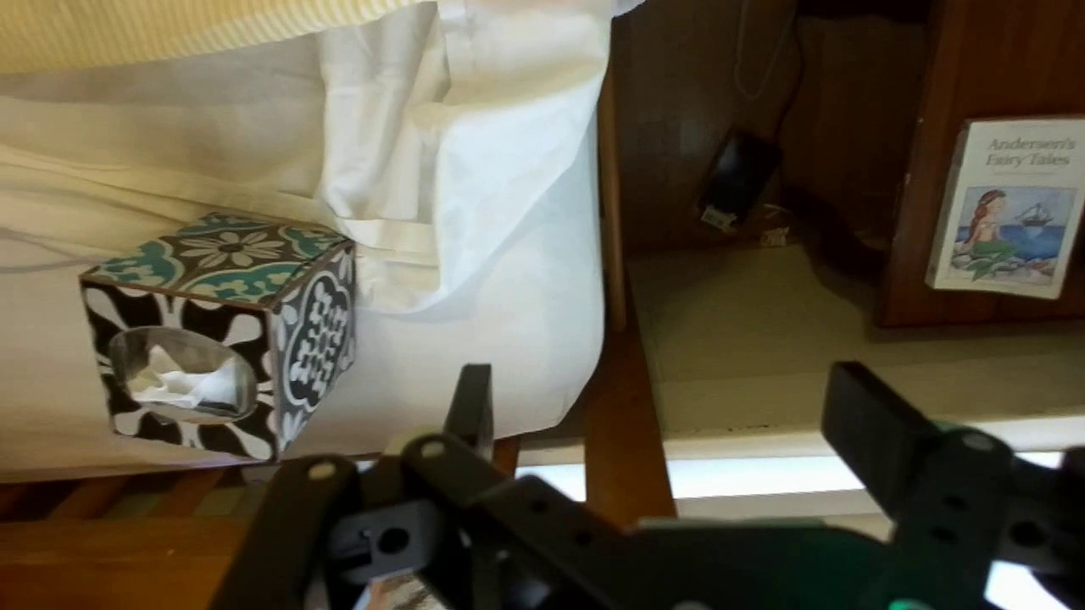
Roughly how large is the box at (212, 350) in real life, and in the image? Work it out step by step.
Physical size ≈ 16.5 cm
Edge pixels: (198, 447), (232, 215)
Size in the image = √((232 − 198)² + (447 − 215)²) = 234 px
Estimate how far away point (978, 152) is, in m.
0.687
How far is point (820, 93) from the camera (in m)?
1.159
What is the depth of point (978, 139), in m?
0.682
